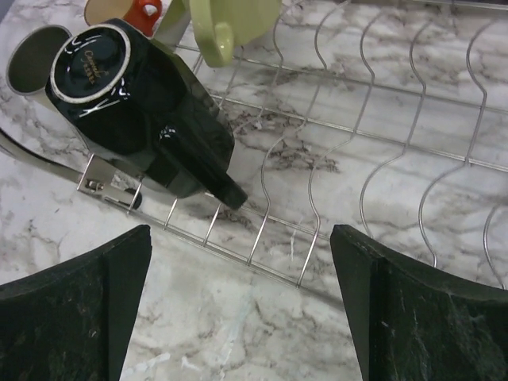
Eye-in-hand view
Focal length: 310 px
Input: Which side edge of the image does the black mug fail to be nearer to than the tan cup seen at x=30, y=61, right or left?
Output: left
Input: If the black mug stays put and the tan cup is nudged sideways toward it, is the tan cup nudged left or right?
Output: right
